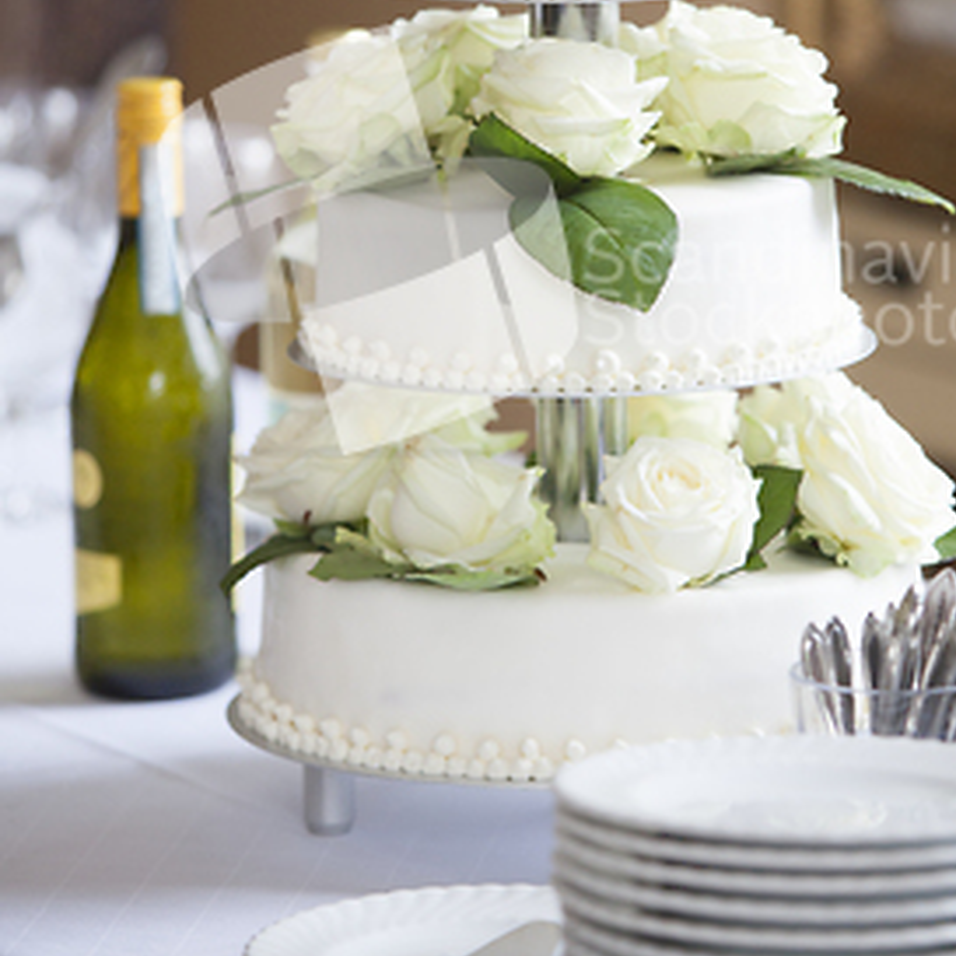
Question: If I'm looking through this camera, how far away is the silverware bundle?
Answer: 4.2 ft

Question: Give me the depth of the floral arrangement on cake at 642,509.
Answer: 4.5 ft

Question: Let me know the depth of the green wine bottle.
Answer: 5.4 ft

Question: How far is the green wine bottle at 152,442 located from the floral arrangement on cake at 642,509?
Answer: 1.2 ft

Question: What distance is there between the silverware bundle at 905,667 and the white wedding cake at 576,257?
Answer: 0.8 ft

